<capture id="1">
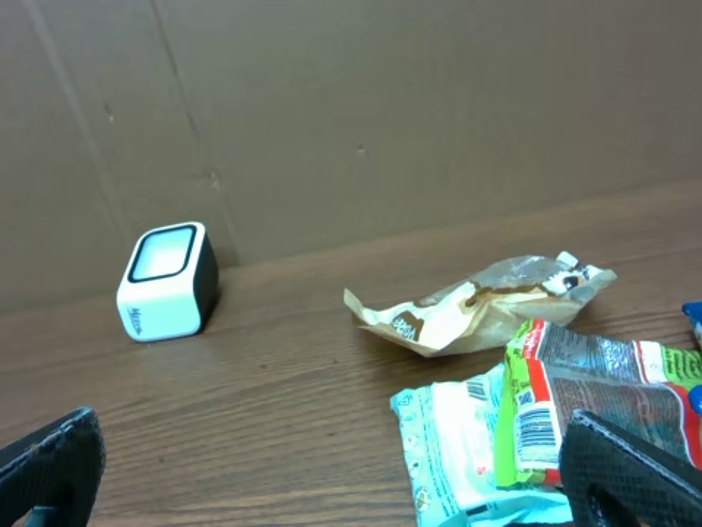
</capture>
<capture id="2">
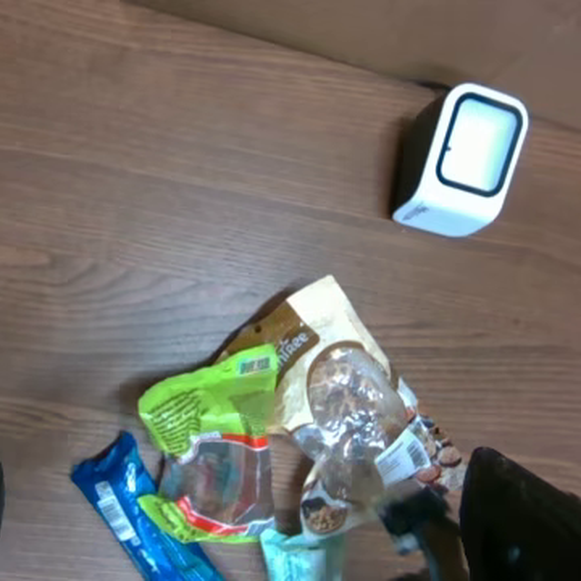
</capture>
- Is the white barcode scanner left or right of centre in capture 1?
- Left
